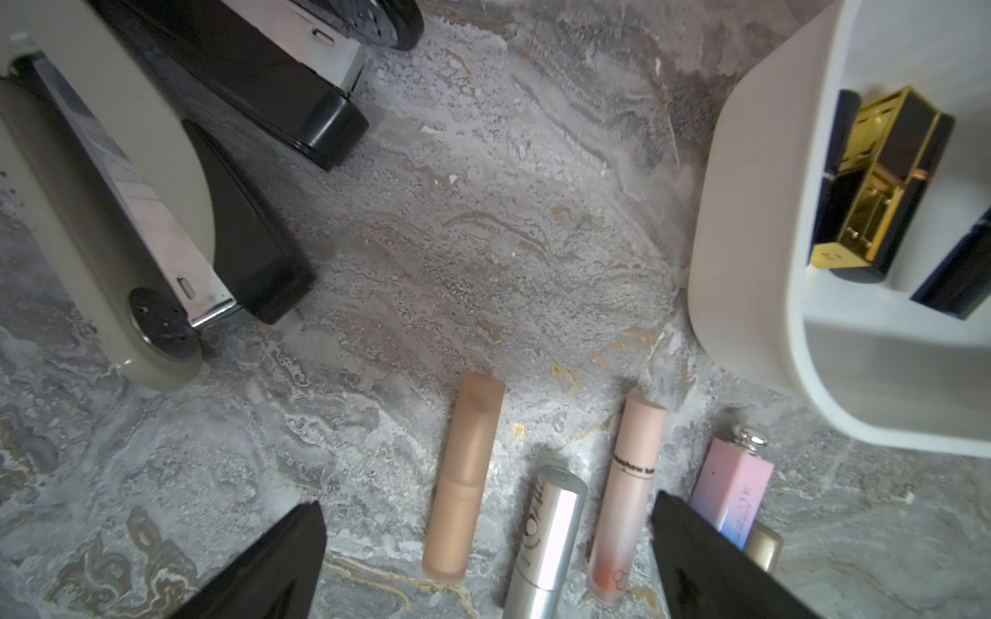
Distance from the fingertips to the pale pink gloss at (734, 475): 13.9 centimeters.
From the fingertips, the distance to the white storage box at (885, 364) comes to 24.5 centimeters.
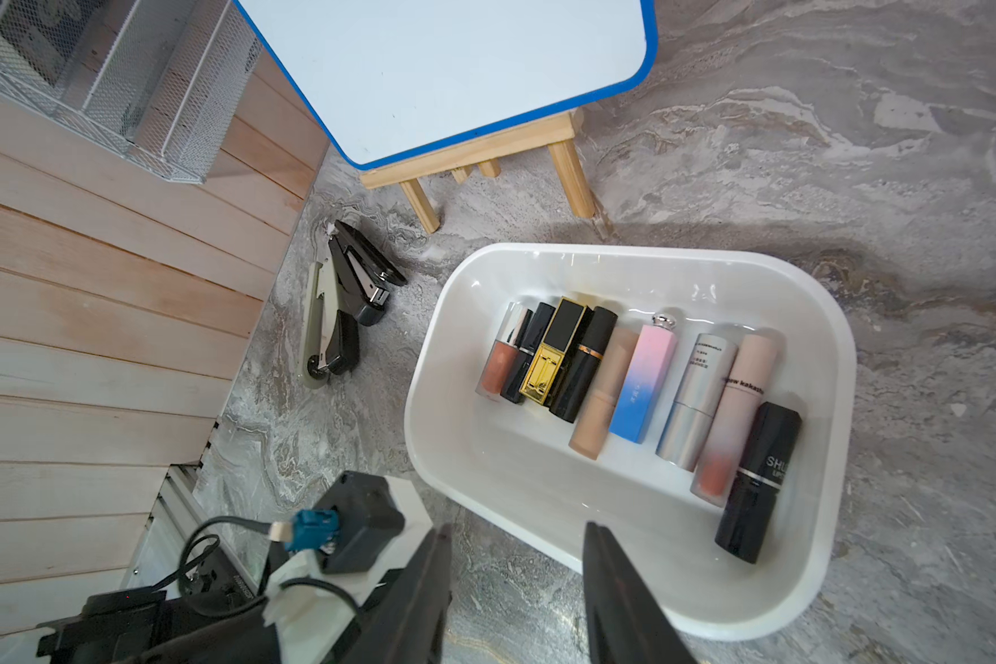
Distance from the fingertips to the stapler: 40.6 centimeters.
